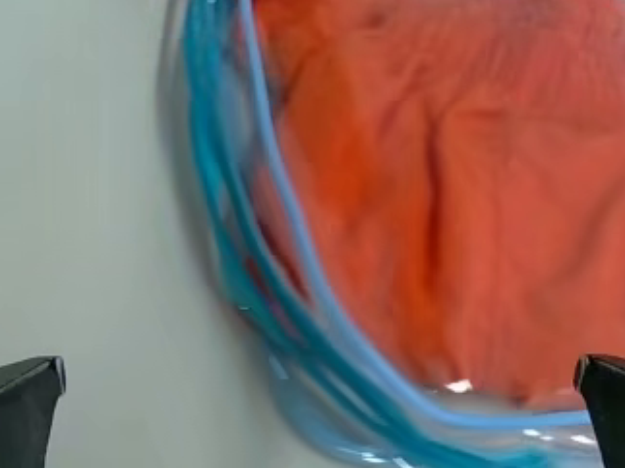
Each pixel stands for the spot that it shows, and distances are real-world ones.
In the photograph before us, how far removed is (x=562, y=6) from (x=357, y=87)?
0.374 feet

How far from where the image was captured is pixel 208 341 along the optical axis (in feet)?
0.69

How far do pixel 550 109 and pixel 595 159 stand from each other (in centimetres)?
2.4

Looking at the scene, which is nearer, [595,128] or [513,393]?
[513,393]

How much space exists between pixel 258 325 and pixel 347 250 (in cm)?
3.5

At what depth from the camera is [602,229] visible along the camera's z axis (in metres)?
0.26

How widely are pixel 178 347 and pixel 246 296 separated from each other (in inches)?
1.03

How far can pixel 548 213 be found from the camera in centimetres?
25.7

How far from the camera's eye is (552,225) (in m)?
0.25

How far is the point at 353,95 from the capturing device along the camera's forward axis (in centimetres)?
25.3

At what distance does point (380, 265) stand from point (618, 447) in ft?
0.44

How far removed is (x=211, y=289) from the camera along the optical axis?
22.2 centimetres

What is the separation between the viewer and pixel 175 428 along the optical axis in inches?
7.51

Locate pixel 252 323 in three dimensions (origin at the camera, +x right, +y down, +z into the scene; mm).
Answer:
(-17, 26, 217)

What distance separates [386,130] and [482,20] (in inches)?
3.34

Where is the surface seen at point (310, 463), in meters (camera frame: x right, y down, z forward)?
(0.000, 0.059, 0.193)

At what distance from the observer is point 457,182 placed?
9.72 inches

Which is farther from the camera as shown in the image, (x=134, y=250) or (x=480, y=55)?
(x=480, y=55)

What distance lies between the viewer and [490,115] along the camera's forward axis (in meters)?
0.28

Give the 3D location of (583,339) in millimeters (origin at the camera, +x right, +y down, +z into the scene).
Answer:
(80, 32, 230)

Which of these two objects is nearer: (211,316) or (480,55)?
(211,316)
